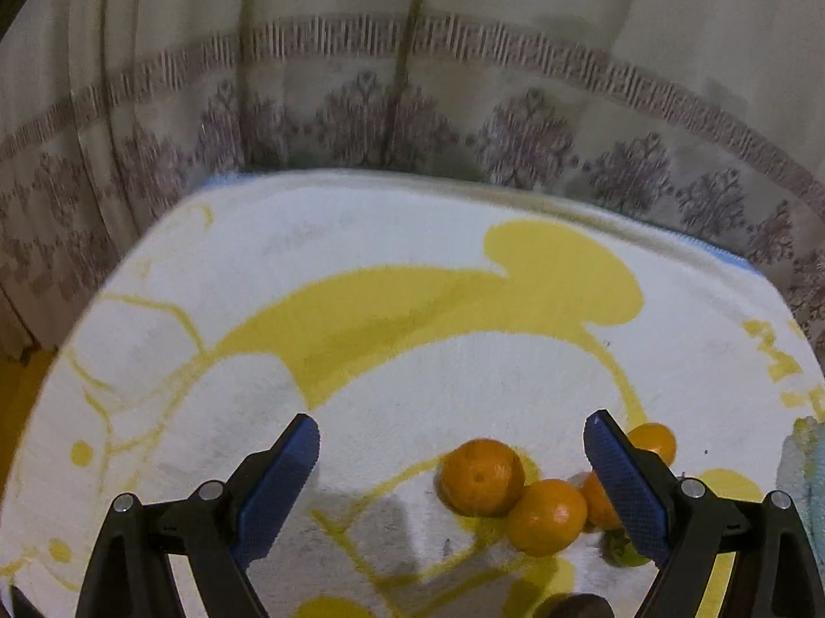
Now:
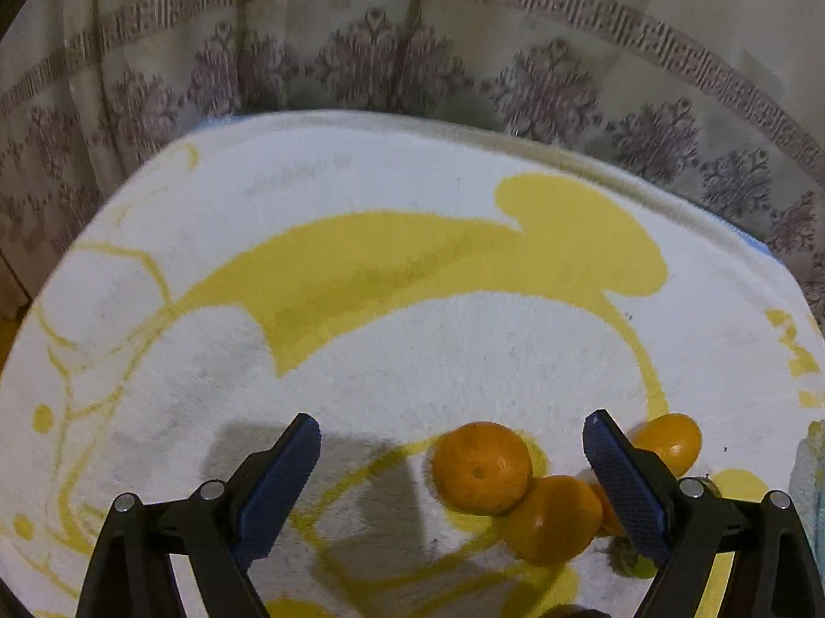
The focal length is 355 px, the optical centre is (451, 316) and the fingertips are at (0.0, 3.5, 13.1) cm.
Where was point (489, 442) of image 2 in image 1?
[486, 453]
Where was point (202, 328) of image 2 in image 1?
[237, 373]
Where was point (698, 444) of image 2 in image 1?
[672, 449]
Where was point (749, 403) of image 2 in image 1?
[729, 408]
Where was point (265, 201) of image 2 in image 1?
[281, 260]
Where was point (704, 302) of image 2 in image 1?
[680, 322]
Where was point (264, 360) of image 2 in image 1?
[295, 398]
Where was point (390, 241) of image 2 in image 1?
[394, 293]
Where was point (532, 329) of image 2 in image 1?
[521, 361]
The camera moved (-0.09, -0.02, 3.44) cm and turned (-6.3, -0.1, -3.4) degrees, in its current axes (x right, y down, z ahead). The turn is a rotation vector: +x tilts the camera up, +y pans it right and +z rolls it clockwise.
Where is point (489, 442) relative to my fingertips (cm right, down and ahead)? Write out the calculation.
In image 1: (486, 453)
Lens distortion: too large to triangulate
Depth ≈ 12.4 cm
Right of the camera ≈ 1.4 cm
Down from the camera ≈ 4.7 cm
Offset = (right, down, depth) − fingertips = (1.4, 4.7, 12.4) − (0.0, 3.5, 13.1) = (1.4, 1.2, -0.7) cm
Between the fingers? yes
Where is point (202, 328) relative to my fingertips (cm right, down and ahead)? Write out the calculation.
In image 1: (237, 373)
Lens distortion: too large to triangulate
Depth ≈ 14.8 cm
Right of the camera ≈ -12.6 cm
Down from the camera ≈ 0.6 cm
Offset = (right, down, depth) − fingertips = (-12.6, 0.6, 14.8) − (0.0, 3.5, 13.1) = (-12.6, -2.9, 1.7) cm
Between the fingers? no
